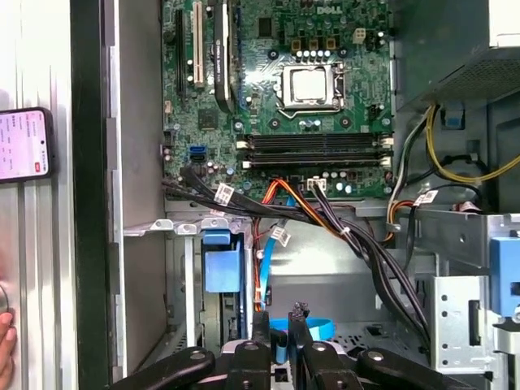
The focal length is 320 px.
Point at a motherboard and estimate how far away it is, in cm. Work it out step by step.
Position in the image: (277, 84)
Opposite edges: (163, 99), (390, 99)
Span in pixels = 390 - 163 = 227 px
Physical span: about 24.3 cm
Depth = focal length * physical span / span in pixels = 320 * 24.3 / 227 = 34.3 cm
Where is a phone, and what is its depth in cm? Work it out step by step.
Position in the image: (26, 127)
Opposite edges: (26, 108), (26, 180)
Span in pixels = 180 - 108 = 72 px
Physical span: about 8.1 cm
Depth = focal length * physical span / span in pixels = 320 * 8.1 / 72 = 36.0 cm
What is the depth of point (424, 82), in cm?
28.7
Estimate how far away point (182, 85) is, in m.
0.340
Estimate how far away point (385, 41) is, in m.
0.340
